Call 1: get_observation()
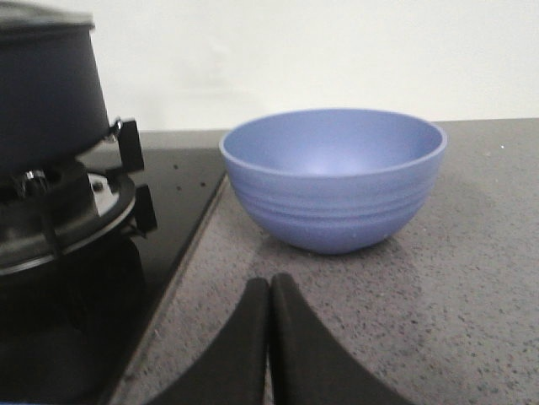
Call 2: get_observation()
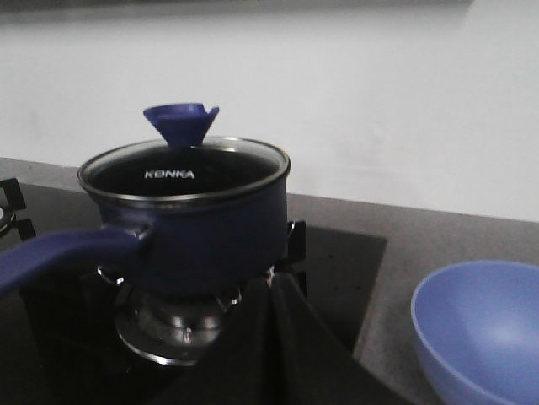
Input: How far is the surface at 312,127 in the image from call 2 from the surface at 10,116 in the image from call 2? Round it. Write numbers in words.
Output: Twenty-three inches
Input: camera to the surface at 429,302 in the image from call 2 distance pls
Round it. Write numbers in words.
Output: Thirteen inches
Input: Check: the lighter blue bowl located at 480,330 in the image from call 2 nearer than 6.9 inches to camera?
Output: No
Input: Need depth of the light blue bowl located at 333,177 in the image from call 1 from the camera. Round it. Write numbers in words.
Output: Eight inches
